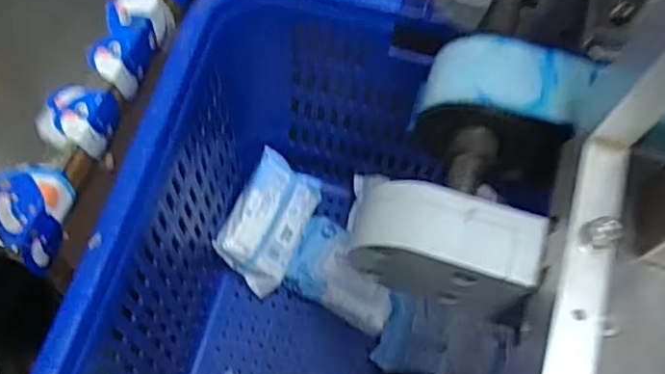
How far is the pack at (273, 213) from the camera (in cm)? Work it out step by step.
Endpoints: (312, 177), (250, 289)
Real span: about 17.5 cm
Span in pixels = sqrt((312 - 250)^2 + (289 - 177)^2) = 128 px
Focal length: about 660 px
Distance = focal length * real span / span in pixels = 660 * 17.5 / 128 = 90.2 cm
